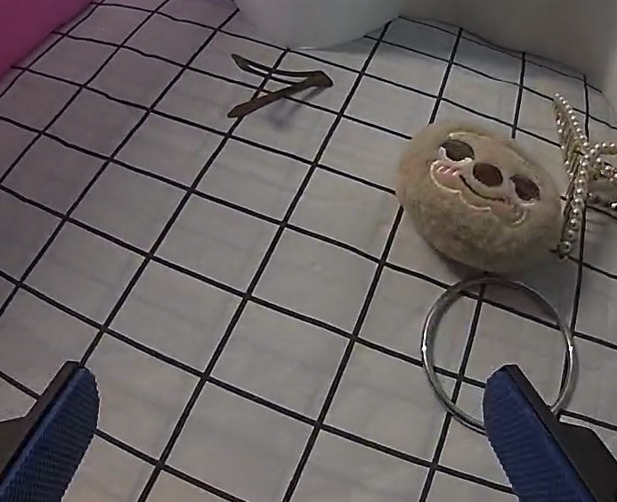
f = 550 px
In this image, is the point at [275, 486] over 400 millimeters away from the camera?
no
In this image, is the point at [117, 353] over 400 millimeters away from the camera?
no
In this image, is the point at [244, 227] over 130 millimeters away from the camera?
yes
